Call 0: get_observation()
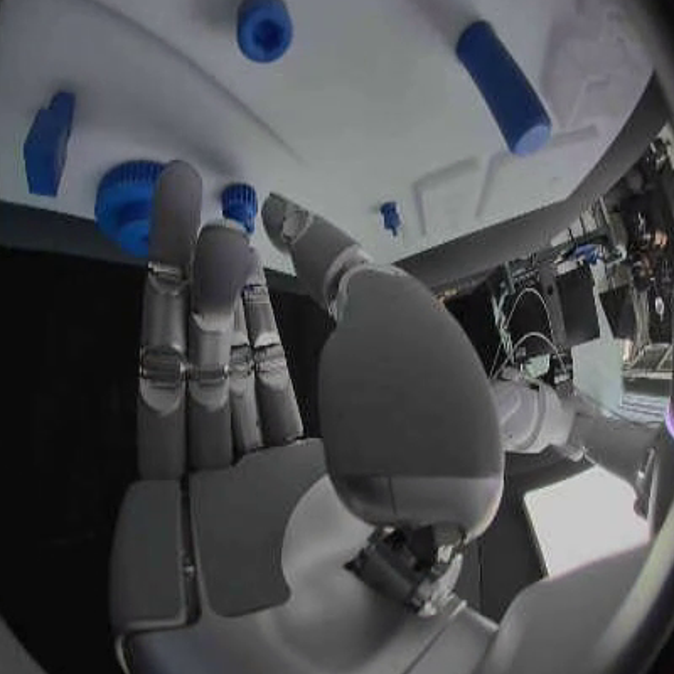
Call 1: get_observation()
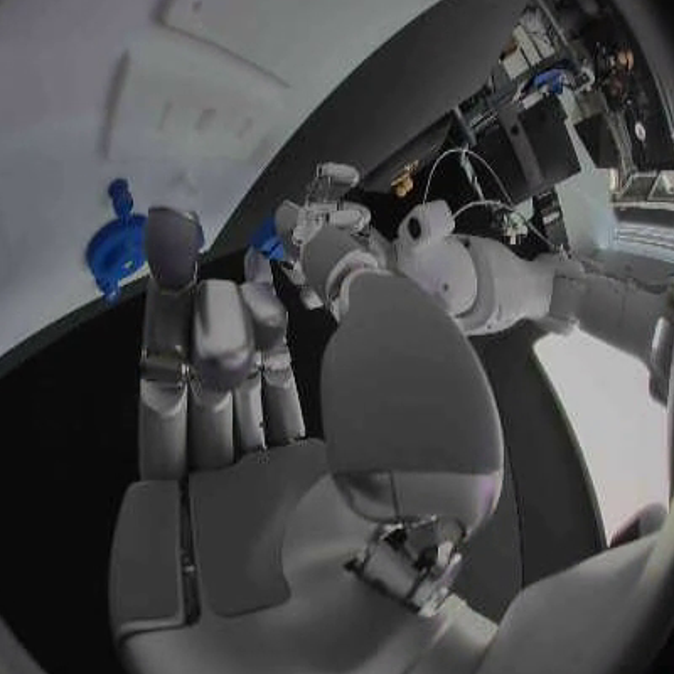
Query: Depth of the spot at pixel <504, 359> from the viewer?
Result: 77.0 inches
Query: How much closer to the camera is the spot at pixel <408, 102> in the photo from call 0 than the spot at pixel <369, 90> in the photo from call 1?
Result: 4.3 inches
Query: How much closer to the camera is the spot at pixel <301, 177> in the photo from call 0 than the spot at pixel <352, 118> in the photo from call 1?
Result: 4.4 inches
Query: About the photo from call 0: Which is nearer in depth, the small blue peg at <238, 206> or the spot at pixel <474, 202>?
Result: The small blue peg at <238, 206>
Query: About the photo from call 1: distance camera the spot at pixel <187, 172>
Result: 5.1 inches
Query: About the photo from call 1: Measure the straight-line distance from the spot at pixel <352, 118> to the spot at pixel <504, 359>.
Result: 95.5 inches
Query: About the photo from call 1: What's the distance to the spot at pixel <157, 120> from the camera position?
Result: 2.7 inches
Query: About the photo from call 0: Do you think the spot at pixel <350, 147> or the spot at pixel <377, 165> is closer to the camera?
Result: The spot at pixel <350, 147>
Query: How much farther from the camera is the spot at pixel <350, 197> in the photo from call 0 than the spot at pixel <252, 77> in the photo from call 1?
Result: 2.4 inches
